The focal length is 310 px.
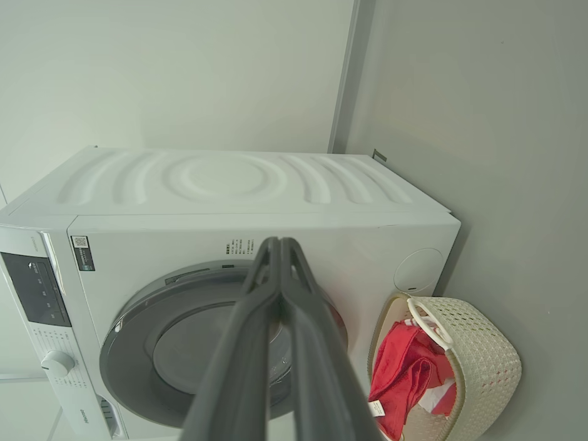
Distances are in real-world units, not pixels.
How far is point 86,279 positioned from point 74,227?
3.78 inches

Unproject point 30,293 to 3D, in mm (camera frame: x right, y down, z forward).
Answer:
(-454, 124, 475)

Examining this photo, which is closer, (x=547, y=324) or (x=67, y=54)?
(x=547, y=324)

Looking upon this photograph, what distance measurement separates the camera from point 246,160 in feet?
2.76

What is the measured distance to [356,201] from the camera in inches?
26.18

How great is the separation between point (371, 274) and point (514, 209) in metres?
0.26

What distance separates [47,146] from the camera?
3.001 ft

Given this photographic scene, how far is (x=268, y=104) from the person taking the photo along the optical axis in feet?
3.30

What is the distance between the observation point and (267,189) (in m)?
0.67

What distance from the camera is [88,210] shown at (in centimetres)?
48.7

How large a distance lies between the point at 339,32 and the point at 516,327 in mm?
882

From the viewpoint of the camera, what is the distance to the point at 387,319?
2.037 ft

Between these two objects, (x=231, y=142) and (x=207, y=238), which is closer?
(x=207, y=238)

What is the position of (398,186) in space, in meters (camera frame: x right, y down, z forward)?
(0.248, -0.083, 0.775)

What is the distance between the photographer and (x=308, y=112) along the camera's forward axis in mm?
1043

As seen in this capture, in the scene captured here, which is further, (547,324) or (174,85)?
(174,85)

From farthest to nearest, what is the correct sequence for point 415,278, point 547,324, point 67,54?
point 67,54, point 415,278, point 547,324

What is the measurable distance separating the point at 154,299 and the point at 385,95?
0.85m

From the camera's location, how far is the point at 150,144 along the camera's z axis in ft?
3.25

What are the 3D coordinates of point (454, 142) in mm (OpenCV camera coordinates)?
(330, -162, 676)

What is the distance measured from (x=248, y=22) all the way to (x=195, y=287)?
779mm

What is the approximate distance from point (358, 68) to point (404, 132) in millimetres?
352

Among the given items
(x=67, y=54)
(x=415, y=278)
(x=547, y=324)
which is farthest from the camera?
(x=67, y=54)
